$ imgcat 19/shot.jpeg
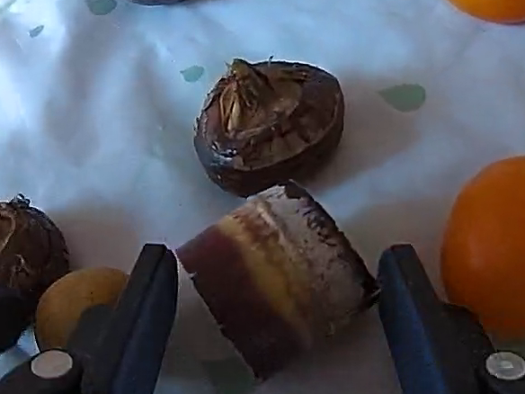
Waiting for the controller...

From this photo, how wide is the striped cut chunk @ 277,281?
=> about 3.0 centimeters
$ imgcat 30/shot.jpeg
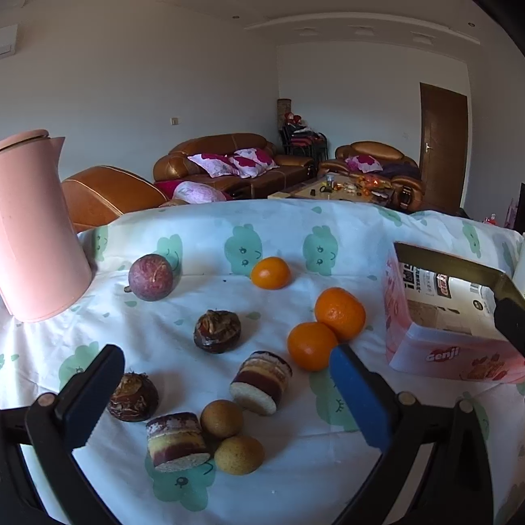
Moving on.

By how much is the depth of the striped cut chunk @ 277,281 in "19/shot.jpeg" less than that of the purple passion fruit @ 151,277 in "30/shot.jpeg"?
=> 13.4 centimeters
